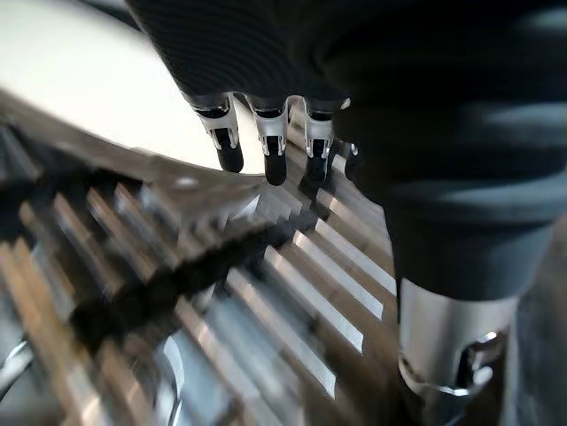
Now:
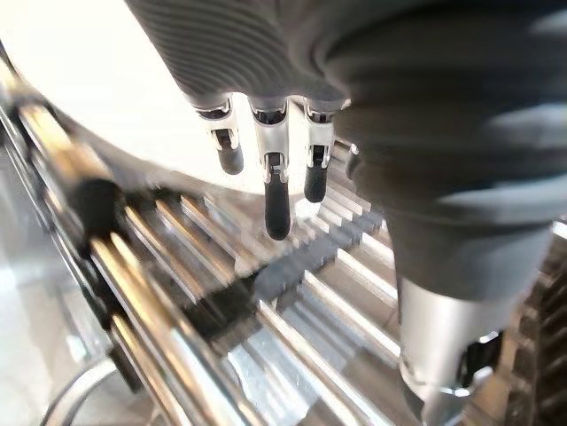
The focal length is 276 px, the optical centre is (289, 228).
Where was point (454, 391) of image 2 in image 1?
on the gripper
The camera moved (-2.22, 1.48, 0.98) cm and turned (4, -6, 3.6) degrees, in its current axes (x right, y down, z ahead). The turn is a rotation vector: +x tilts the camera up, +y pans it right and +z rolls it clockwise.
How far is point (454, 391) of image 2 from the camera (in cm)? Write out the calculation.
Match in image 1: it moves with the camera, so can't triangulate
Estimated depth ≈ 7.1 cm
